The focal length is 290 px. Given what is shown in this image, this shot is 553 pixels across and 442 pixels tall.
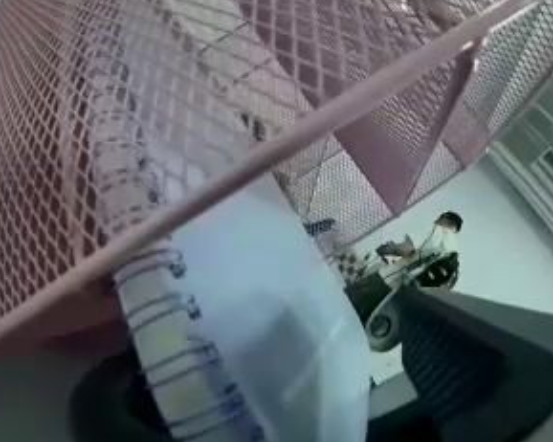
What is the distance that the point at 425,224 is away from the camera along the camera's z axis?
9.867 ft

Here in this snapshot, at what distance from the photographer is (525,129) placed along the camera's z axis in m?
2.472

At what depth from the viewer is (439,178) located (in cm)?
22.9

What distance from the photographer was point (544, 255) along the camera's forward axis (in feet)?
8.375

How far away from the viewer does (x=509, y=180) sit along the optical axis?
8.714ft

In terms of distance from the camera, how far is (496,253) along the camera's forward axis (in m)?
2.740

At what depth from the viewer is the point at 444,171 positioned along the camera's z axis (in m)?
0.227

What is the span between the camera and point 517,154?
2.564 m

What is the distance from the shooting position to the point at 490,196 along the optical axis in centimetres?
286.0
